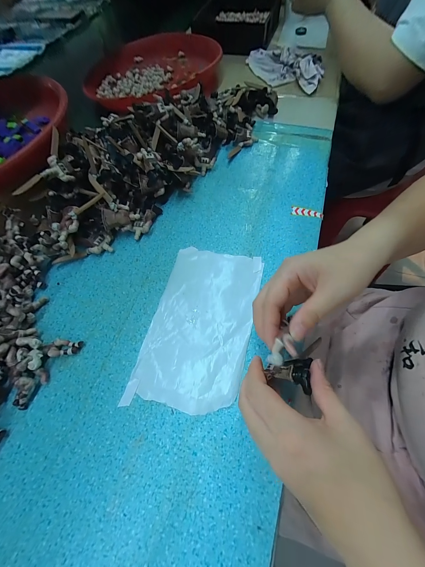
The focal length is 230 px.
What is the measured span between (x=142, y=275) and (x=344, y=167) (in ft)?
2.019

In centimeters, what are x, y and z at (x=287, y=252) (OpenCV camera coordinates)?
(10.5, -4.4, 31.9)

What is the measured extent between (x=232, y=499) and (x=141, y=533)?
0.083m

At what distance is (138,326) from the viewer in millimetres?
282

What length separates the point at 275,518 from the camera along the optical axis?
199 millimetres

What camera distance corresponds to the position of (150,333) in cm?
27.8

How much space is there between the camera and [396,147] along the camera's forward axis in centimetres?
55.4

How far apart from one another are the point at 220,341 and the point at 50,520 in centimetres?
22.1

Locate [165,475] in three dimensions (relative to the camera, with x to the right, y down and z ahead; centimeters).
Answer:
(-4.4, 18.1, 21.5)

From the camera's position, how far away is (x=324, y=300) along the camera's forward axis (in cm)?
19.5

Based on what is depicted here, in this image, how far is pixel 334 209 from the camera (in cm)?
73.8

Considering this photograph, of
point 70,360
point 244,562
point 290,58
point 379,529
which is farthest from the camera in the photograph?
point 290,58

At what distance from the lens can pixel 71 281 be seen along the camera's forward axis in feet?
1.032

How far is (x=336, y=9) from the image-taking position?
0.503m

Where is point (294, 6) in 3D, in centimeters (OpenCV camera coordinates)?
(16.5, -55.8, 46.1)

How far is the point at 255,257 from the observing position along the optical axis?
31.8cm

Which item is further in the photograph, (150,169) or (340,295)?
(150,169)

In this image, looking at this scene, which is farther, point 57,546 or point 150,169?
point 150,169

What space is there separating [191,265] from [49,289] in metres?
0.193

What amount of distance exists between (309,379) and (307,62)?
2.152 ft

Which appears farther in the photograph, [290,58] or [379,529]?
[290,58]

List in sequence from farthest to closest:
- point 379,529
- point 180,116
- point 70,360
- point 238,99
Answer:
point 238,99 > point 180,116 > point 70,360 > point 379,529

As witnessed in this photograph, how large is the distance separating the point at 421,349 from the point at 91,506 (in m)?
0.357
